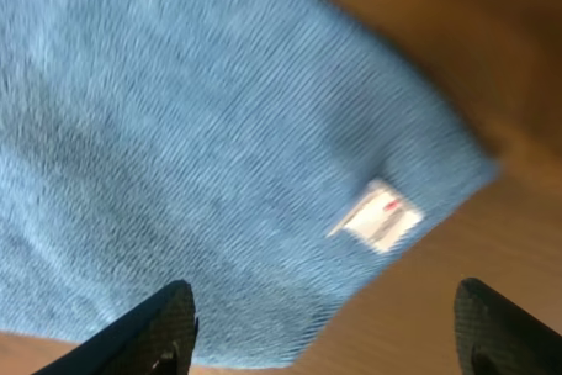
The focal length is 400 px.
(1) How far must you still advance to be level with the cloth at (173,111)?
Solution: Roughly 68 mm.
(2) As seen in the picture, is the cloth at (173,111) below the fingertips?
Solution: No.
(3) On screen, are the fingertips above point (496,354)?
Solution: Yes.
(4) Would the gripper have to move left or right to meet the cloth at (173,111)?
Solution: It's left for the cloth at (173,111).
